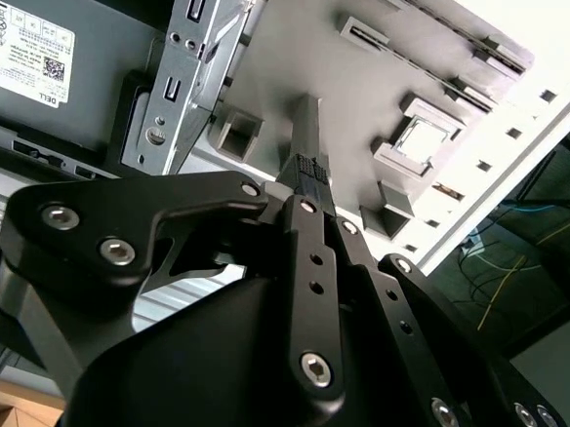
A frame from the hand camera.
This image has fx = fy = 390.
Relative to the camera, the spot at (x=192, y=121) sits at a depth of 0.31 m.
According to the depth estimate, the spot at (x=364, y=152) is 0.37 m from the camera.
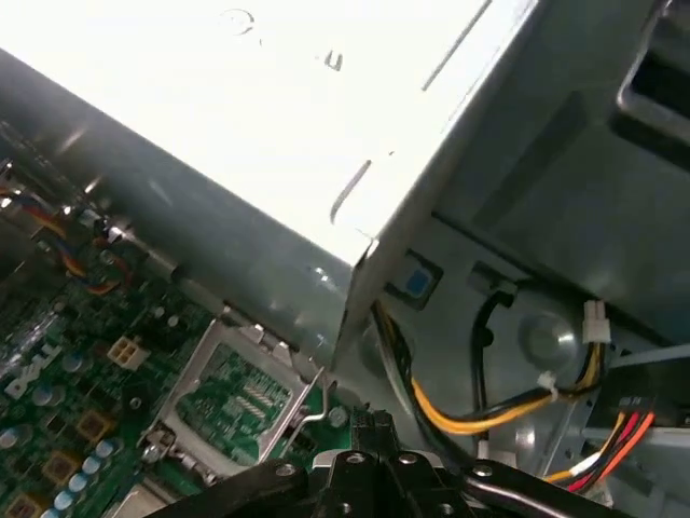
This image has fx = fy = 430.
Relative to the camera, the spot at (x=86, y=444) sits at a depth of 0.17 m.
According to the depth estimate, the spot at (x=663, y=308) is 0.18 m from the camera.
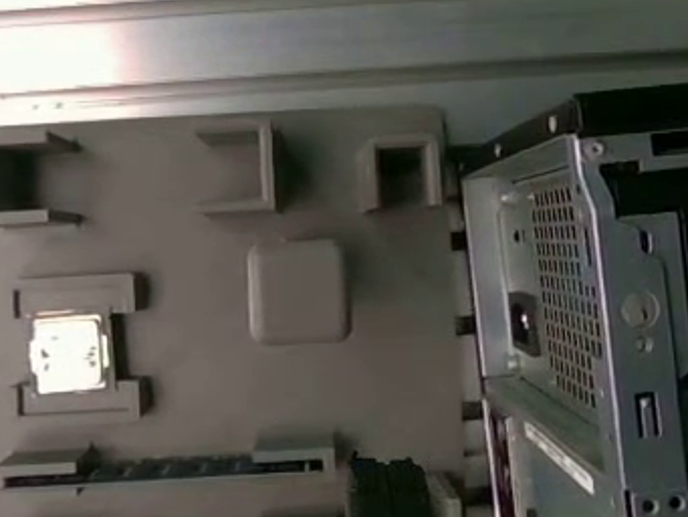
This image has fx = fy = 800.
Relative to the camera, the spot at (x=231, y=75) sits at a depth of 0.37 m.
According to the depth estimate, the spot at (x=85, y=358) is 0.35 m from the camera.
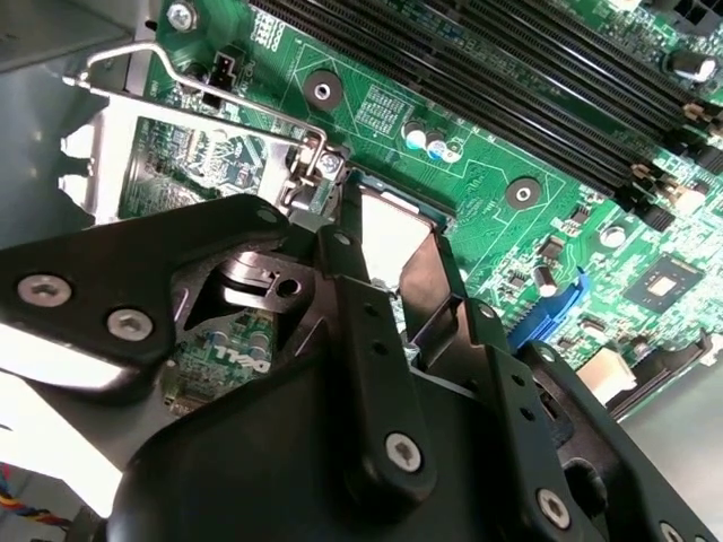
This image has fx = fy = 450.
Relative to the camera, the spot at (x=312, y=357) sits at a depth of 0.08 m.
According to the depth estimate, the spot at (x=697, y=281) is 0.17 m from the camera.
